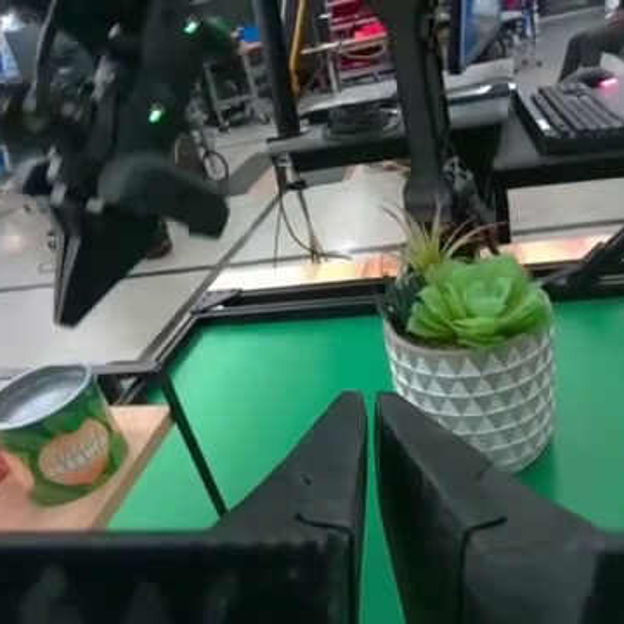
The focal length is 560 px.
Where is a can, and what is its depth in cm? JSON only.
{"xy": [45, 418], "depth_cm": 28.7}
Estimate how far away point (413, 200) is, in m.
0.585
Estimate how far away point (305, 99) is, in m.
1.194
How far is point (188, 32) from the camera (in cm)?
33.0
